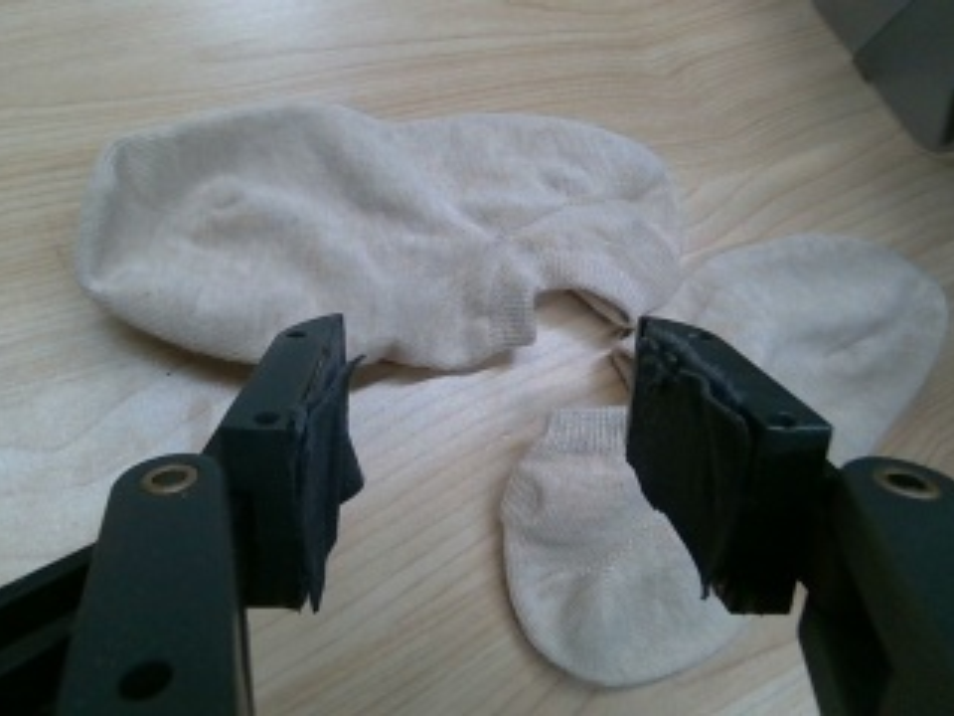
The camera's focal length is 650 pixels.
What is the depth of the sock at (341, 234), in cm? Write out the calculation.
Physical span ≈ 18.1 cm
Opposite edges: (83, 224), (678, 249)
Span in pixels = √((678 − 83)² + (249 − 224)²) = 596 px
Depth = focal length × physical span / span in pixels = 650 × 18.1 / 596 = 19.7 cm
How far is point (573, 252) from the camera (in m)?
0.195
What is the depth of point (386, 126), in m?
0.210
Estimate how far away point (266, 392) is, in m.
0.084
